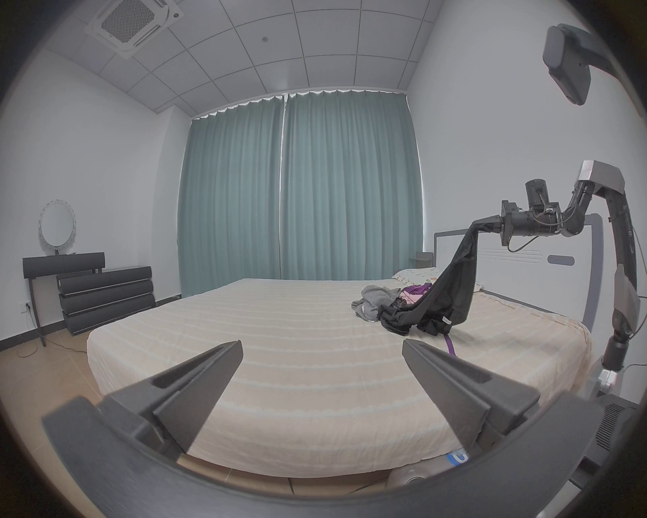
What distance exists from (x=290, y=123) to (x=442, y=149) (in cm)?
181.8

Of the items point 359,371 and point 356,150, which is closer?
point 359,371

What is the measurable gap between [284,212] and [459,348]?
198.5cm

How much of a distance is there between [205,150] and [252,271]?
195.0 cm

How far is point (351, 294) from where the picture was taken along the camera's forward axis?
3.750 feet

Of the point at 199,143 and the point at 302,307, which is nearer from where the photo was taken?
the point at 302,307

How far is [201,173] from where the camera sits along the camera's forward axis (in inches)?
80.33

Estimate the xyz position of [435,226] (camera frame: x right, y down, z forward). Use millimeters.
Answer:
(1174, -344, 1615)

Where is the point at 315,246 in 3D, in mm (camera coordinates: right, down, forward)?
(-85, -147, 2008)

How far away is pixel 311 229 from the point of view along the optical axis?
6.549 ft

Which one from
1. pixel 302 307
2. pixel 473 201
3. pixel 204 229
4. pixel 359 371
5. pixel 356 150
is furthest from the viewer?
pixel 204 229

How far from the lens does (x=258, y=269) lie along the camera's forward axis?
81.69 inches

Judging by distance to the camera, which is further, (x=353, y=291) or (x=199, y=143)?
(x=199, y=143)

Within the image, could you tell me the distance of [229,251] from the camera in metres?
2.09

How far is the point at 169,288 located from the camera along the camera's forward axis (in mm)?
1987

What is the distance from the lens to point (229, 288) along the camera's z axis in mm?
1268

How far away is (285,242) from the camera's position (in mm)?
2029

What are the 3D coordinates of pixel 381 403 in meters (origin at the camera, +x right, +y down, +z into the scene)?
(0.120, 0.298, 0.286)

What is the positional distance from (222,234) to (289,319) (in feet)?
6.15

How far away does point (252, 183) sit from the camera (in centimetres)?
200.0

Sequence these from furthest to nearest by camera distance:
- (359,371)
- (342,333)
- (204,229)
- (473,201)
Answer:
1. (204,229)
2. (473,201)
3. (342,333)
4. (359,371)

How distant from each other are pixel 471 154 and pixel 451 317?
4.221ft

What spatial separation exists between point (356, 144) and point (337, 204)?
2.622 ft
